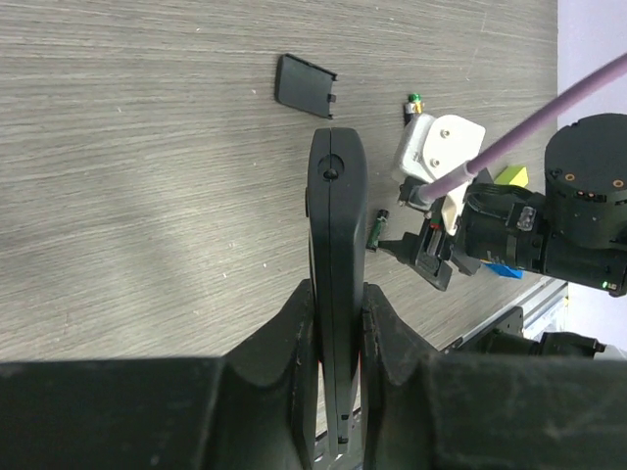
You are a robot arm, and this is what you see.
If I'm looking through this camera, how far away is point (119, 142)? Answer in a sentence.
The estimated depth of point (119, 142) from the camera is 26.4 centimeters.
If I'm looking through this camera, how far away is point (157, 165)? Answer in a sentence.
The estimated depth of point (157, 165) from the camera is 27.9 centimeters.
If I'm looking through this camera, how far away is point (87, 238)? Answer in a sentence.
The estimated depth of point (87, 238) from the camera is 25.7 centimeters.
